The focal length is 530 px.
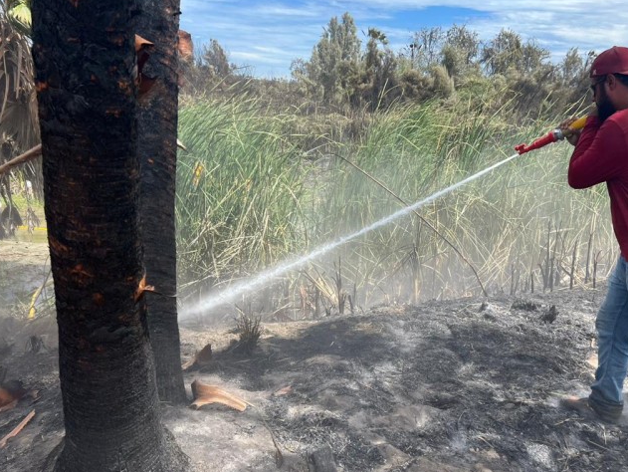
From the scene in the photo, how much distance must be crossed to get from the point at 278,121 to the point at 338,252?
173 cm

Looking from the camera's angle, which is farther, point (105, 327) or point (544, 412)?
point (544, 412)

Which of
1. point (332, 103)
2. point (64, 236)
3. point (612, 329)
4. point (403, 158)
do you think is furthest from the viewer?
point (332, 103)

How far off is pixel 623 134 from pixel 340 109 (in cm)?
569

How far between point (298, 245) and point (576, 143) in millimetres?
3618

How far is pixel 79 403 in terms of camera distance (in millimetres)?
2046

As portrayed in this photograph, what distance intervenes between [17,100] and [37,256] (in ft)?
13.5

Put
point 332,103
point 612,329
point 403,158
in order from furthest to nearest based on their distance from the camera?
point 332,103 → point 403,158 → point 612,329

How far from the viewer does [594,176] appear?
2.76 metres

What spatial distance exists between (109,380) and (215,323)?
3.42 meters

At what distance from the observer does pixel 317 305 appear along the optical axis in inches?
223

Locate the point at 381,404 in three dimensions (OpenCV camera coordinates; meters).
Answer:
(0.41, 1.02, 3.17)

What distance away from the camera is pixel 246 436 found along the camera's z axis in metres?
2.80

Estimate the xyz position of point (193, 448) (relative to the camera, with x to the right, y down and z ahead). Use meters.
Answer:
(-0.58, 1.04, 2.61)

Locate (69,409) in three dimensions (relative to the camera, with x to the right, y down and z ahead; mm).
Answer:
(-939, 668, 2093)

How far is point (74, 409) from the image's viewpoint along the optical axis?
2070 mm

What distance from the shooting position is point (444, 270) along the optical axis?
6631 millimetres

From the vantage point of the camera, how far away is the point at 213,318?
5.56m

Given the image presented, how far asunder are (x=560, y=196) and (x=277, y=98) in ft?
14.5

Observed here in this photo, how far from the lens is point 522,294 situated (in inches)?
229

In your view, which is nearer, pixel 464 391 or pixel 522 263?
pixel 464 391

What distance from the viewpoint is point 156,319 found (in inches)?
112

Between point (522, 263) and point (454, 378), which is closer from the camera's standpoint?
point (454, 378)
